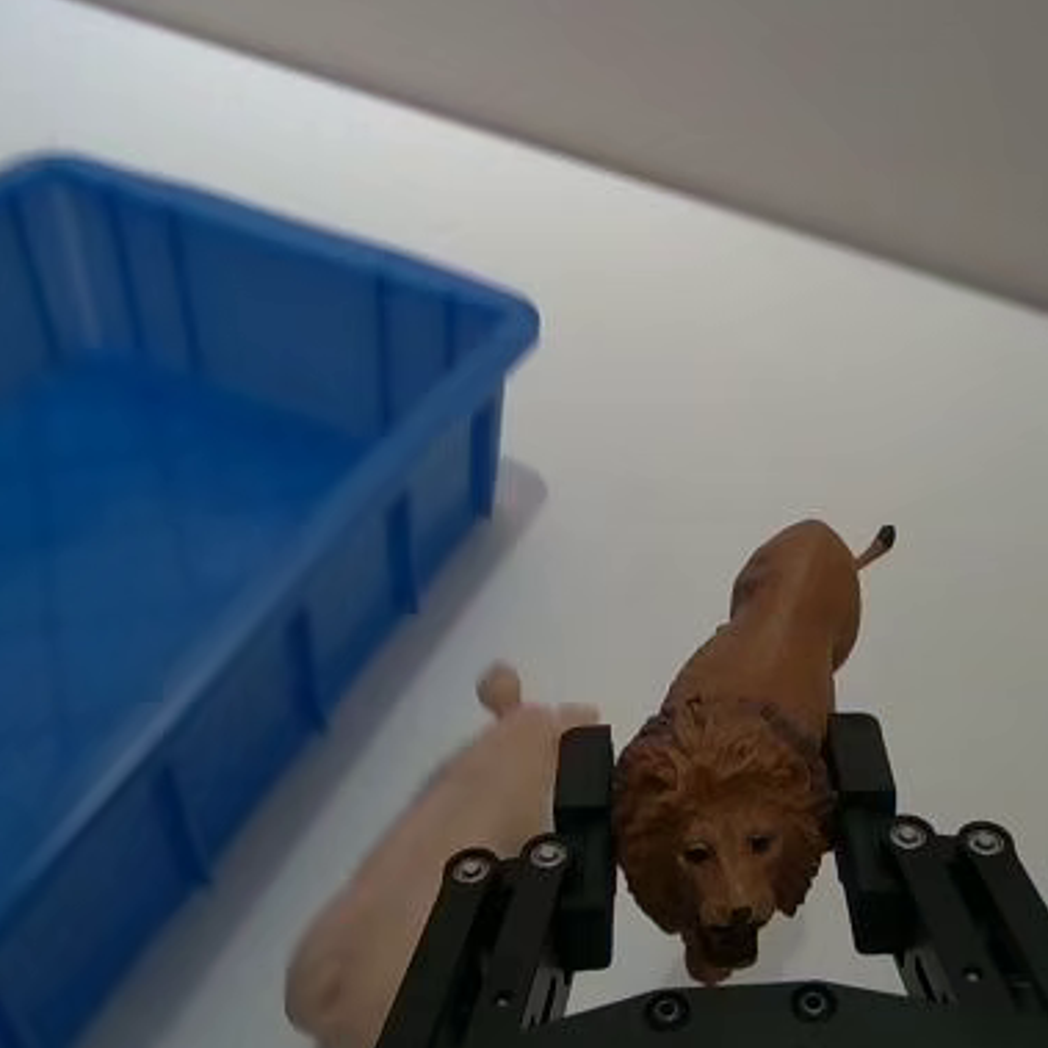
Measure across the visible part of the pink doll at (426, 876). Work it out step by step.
True size: about 8.4 cm
Edge pixels: (313, 1037), (549, 703)
Apparent size = sqrt((549 - 313)^2 + (1037 - 703)^2) = 409 px
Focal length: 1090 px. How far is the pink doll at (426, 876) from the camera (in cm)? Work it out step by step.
Depth = focal length * true size / apparent size = 1090 * 8.4 / 409 = 22.4 cm
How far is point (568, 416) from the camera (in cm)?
41.0
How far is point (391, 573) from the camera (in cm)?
30.3
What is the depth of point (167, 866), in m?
0.237
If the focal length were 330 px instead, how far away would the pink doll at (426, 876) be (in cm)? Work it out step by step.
Depth = focal length * true size / apparent size = 330 * 8.4 / 409 = 6.8 cm
